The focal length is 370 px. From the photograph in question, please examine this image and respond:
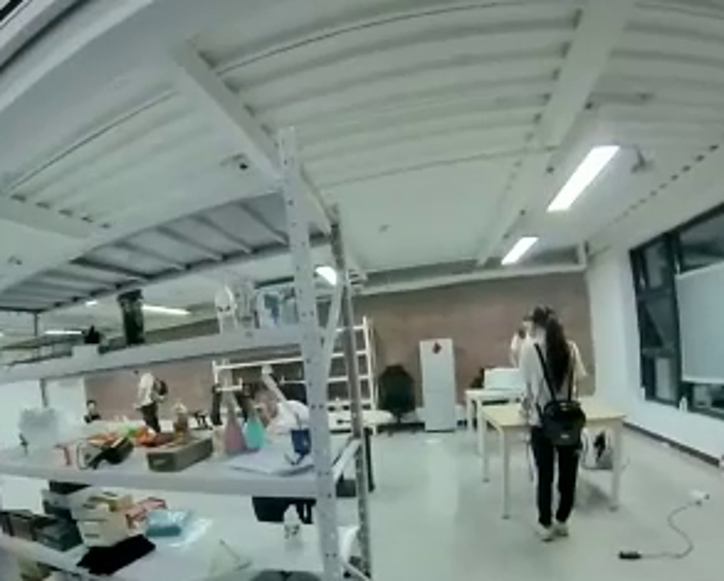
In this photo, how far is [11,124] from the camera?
131.7cm

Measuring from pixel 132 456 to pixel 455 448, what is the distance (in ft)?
14.202

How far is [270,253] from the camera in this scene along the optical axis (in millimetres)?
1621

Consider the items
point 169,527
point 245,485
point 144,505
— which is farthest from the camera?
point 144,505

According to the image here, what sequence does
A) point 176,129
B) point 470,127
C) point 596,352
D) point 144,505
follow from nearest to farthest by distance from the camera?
point 144,505, point 176,129, point 470,127, point 596,352

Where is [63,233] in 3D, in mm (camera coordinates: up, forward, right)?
(597, 2532, -2391)

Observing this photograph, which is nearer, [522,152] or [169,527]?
[169,527]

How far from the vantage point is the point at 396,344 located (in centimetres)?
580.6

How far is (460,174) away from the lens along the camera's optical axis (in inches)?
136.51

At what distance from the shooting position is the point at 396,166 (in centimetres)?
318.9

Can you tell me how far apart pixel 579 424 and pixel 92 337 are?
8.677 feet

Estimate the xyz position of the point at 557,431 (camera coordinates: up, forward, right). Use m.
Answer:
(-0.810, 2.152, 1.243)

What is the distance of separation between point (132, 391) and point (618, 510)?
6.840m

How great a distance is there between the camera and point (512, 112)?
2.587 m

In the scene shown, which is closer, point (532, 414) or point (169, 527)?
point (169, 527)

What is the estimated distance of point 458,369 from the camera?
559.1 cm

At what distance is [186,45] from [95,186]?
5.051 ft

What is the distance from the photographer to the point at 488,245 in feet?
16.669

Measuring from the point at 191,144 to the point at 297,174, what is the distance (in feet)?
5.833

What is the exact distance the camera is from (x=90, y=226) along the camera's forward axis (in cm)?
283.2

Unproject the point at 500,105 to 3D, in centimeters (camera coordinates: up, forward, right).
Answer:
(125.5, 250.6, 93.8)

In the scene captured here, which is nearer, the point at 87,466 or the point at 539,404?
the point at 87,466

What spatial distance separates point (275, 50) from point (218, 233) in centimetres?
111.9
